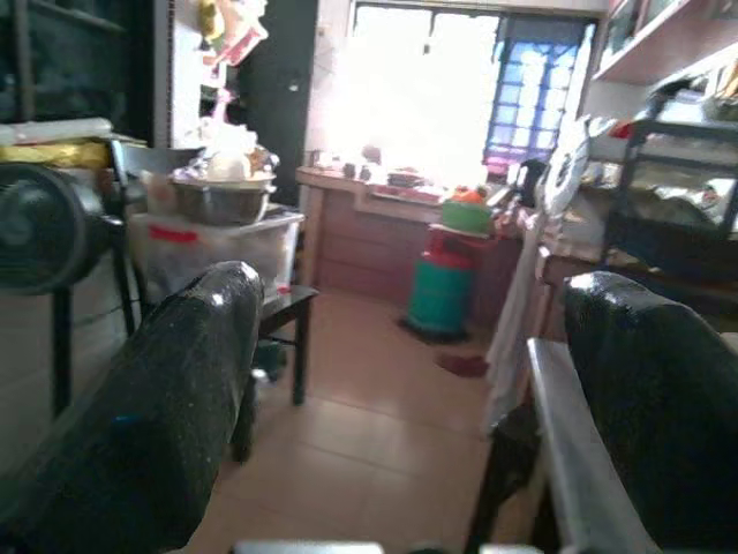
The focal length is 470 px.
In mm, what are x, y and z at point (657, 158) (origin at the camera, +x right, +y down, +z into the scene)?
(653, -252, 1060)

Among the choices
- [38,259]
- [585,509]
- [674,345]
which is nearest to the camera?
[674,345]

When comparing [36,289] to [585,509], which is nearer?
[585,509]

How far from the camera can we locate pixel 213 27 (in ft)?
4.923

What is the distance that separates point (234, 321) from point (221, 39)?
69.19 inches

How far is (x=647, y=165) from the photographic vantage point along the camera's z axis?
1090mm

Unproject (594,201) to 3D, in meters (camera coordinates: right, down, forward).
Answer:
(0.553, -0.169, 1.152)

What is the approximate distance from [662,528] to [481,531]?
3.295 ft

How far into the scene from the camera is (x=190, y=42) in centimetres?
145.4

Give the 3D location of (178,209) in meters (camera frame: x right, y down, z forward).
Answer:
(-0.520, -0.165, 1.275)

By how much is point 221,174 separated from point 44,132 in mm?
391

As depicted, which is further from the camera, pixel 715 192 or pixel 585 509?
pixel 715 192

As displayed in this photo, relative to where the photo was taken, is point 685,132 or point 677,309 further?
point 685,132

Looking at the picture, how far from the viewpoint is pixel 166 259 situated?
1200mm

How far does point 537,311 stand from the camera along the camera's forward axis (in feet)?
4.164

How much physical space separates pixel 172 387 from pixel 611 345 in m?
0.070

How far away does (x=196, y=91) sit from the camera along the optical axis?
1.515 meters

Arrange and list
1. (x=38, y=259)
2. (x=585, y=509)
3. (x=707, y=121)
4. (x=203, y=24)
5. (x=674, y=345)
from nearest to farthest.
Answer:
(x=674, y=345) → (x=585, y=509) → (x=38, y=259) → (x=707, y=121) → (x=203, y=24)

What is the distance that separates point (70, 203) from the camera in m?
0.869

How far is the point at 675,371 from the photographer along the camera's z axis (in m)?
0.066

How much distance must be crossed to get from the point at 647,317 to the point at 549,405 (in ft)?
1.159

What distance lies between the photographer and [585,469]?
0.314 meters

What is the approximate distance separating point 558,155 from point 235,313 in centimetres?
132.4
